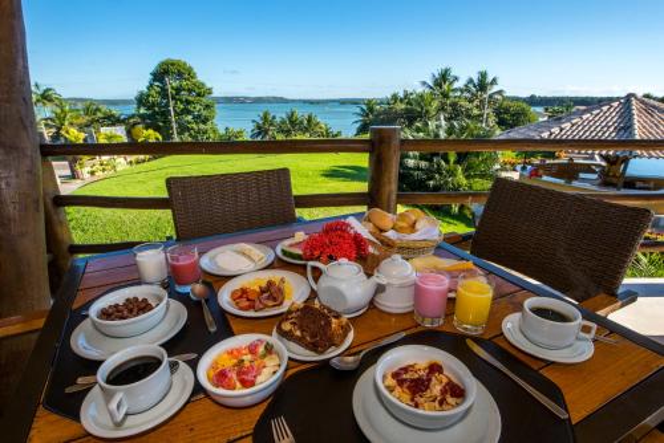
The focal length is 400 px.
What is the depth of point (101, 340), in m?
0.659
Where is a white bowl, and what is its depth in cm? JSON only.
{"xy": [424, 357], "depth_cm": 57.0}
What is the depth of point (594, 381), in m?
0.580
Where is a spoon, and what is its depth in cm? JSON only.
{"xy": [90, 385], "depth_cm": 56.4}
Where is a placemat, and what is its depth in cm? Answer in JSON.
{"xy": [88, 366], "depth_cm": 60.7}
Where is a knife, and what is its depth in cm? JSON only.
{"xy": [517, 379], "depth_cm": 56.8}
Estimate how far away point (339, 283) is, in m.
0.698
